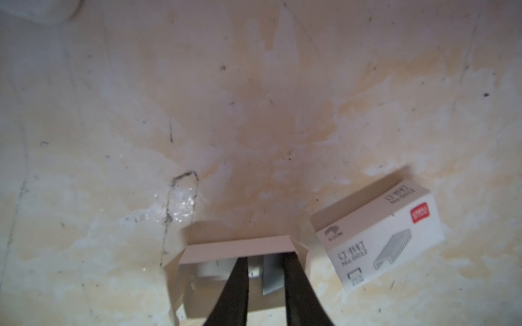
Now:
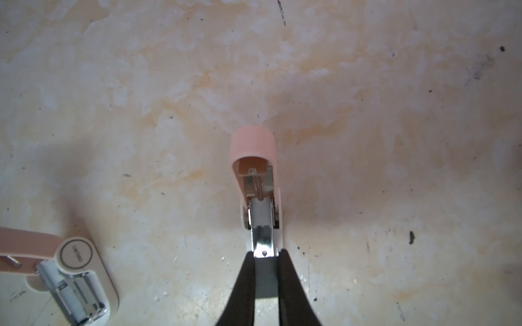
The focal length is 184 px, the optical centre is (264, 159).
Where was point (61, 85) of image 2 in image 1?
out of view
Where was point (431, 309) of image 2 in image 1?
out of view
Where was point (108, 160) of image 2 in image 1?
out of view
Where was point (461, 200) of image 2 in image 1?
out of view
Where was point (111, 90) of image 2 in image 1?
out of view
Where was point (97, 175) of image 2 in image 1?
out of view
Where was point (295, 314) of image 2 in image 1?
on the gripper
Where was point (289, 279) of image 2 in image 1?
on the gripper
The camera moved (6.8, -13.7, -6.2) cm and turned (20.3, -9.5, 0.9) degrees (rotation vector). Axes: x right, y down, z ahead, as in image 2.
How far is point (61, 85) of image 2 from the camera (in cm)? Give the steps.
Same point in image 1: out of view, so can't triangulate
Estimated depth ≈ 15.8 cm
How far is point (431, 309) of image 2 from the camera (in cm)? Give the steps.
Same point in image 1: out of view, so can't triangulate
Estimated depth ≈ 13.3 cm
